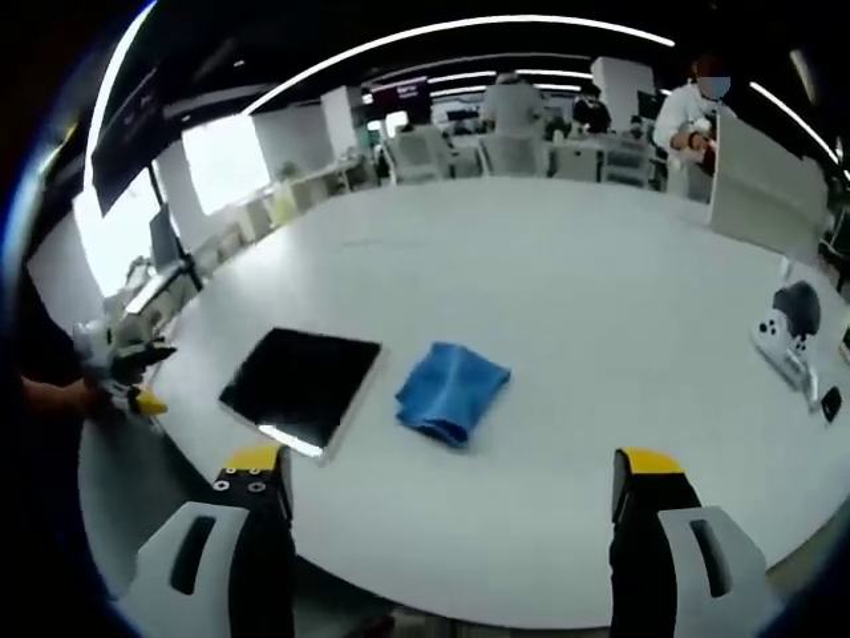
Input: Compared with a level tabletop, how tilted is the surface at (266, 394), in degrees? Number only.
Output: 1
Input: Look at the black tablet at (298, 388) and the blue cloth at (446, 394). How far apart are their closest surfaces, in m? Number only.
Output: 0.050
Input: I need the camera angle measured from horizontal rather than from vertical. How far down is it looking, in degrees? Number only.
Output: 39
